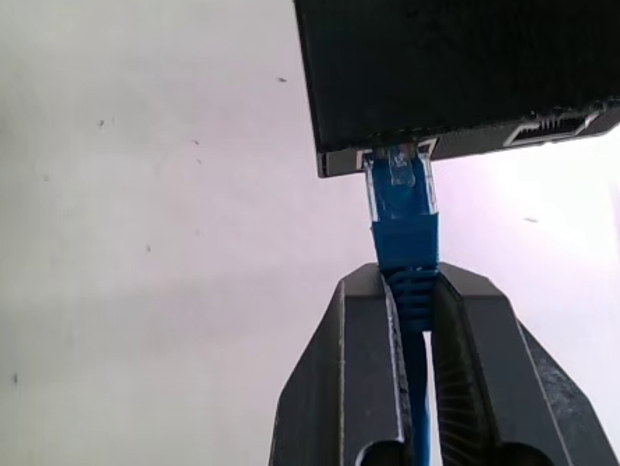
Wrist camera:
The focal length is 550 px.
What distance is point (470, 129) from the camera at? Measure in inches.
Approximately 3 in.

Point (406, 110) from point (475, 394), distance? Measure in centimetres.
Approximately 4 cm.

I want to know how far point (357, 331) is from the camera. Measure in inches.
Approximately 3 in.

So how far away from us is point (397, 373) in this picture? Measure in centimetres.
Approximately 7 cm.

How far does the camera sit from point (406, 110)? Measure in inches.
Approximately 3 in.

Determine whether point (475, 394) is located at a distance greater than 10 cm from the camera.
Nope.

